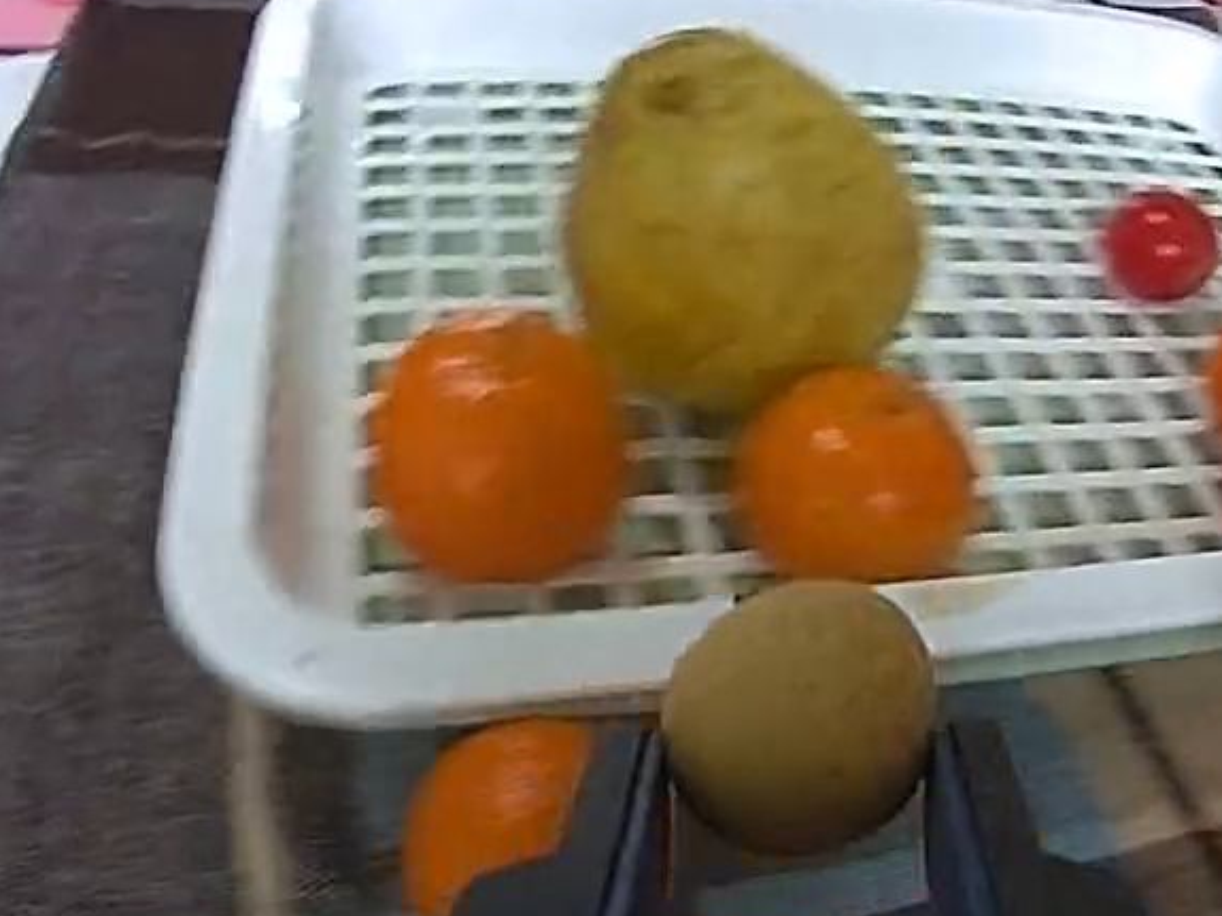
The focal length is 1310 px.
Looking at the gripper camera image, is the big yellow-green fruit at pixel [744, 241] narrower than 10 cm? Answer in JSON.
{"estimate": true}

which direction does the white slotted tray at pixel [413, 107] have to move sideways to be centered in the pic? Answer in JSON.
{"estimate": "right"}

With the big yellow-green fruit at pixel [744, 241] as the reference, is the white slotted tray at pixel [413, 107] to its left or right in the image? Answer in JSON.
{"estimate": "left"}

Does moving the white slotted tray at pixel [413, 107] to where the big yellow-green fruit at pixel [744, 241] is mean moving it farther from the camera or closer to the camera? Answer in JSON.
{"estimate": "closer"}

